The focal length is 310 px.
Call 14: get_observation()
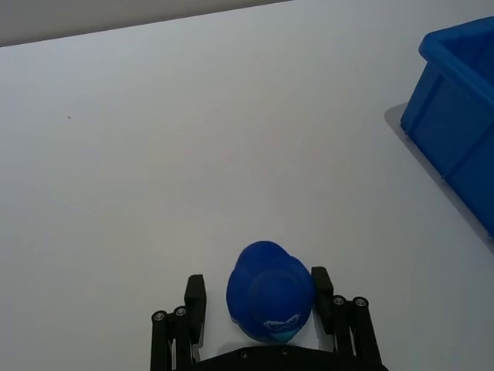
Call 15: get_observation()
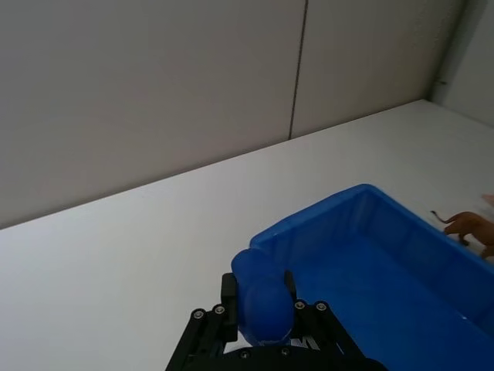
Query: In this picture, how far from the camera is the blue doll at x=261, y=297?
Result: The blue doll at x=261, y=297 sits about 5.9 inches away.
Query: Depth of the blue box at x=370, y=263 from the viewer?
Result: It's about 14.3 inches away.
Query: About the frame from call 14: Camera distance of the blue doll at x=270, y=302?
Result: Somewhere near 5.5 inches.
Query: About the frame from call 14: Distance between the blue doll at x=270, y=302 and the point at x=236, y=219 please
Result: Just about 3.1 inches.
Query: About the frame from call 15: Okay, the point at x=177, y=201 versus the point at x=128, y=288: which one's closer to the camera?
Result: Pretty sure it's the point at x=128, y=288.
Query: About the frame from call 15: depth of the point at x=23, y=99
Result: Its depth is about 12.8 inches.
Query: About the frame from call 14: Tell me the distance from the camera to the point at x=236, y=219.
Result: The camera is 8.3 inches from the point at x=236, y=219.
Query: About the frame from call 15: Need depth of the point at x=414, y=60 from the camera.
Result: Estimated at 26.9 inches.
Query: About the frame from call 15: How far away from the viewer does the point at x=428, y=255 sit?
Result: Roughly 12.7 inches.
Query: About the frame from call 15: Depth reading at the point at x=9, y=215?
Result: 15.1 inches or so.
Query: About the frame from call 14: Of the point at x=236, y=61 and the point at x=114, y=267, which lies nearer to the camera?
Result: Closer: the point at x=114, y=267
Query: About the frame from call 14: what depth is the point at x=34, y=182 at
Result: The point at x=34, y=182 sits about 9.0 inches away.
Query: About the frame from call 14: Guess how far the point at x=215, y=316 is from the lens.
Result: I'd say 6.9 inches.
